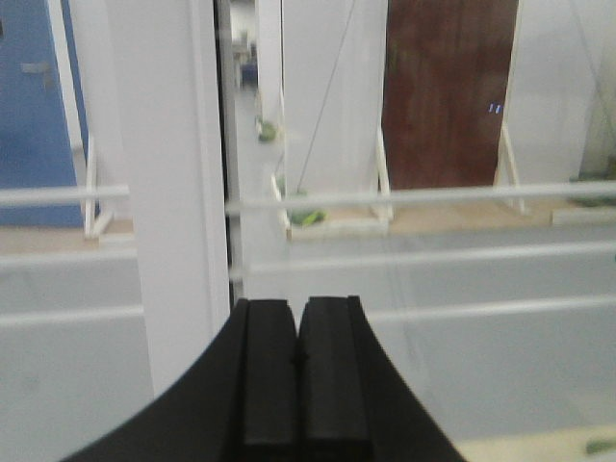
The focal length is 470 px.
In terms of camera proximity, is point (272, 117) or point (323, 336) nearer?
point (323, 336)

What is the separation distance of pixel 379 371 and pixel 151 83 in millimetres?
361

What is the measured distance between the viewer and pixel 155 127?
1.303 ft

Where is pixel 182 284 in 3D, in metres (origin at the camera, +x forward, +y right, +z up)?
(0.433, -0.104, -0.067)

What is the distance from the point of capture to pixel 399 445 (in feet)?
0.23

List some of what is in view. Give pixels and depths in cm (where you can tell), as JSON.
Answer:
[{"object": "grey floor", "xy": [539, 376]}, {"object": "brown door", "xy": [448, 91], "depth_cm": 48.1}, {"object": "blue door", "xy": [24, 126]}]

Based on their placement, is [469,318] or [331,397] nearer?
[331,397]

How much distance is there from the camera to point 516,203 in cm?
45.7

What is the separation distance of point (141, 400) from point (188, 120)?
294 millimetres

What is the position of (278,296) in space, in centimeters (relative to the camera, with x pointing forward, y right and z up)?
(46.4, -1.8, -8.4)

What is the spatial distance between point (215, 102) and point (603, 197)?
0.38m

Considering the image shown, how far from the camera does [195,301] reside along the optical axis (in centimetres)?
43.9

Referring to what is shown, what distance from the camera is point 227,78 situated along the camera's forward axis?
0.47 m

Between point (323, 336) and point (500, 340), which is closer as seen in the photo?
point (323, 336)

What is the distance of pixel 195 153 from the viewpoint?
406 millimetres

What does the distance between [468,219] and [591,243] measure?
140mm

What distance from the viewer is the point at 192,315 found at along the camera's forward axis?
0.44 meters

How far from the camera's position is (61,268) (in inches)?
18.03
